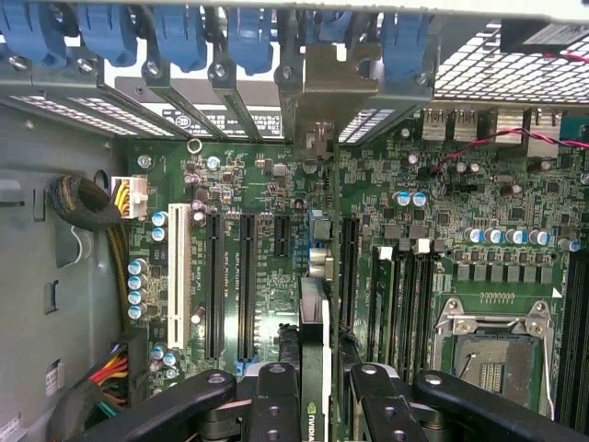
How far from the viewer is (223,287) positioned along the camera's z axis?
0.224 metres

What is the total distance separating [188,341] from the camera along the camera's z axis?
22.1 centimetres

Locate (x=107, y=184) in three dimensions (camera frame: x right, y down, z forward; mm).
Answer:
(-108, -24, 209)

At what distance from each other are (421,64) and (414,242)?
126 millimetres

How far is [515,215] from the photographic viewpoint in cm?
22.1

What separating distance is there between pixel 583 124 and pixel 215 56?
0.727 feet

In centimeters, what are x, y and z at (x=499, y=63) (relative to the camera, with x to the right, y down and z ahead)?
(7.6, -6.0, 13.3)

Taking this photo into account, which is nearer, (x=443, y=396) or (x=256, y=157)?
(x=443, y=396)

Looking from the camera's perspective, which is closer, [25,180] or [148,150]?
[25,180]

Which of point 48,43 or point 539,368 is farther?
point 539,368

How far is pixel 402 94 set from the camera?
0.110 meters

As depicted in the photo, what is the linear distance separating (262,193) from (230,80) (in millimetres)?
113

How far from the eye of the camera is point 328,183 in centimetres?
22.0

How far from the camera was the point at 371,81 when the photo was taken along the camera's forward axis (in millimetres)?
109

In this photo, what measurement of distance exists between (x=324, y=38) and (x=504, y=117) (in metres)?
0.133

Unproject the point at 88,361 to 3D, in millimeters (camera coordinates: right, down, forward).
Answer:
(-112, 74, 196)

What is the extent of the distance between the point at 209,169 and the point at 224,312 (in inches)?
3.47

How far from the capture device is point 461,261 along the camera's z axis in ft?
0.733

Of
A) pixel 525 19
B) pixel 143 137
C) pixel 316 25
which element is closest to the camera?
pixel 525 19

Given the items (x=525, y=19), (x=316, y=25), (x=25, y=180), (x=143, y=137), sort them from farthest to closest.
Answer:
(x=143, y=137)
(x=25, y=180)
(x=316, y=25)
(x=525, y=19)

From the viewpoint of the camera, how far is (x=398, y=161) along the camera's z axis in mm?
219

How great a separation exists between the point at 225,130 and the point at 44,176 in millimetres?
84

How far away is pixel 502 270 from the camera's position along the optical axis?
21.9 cm
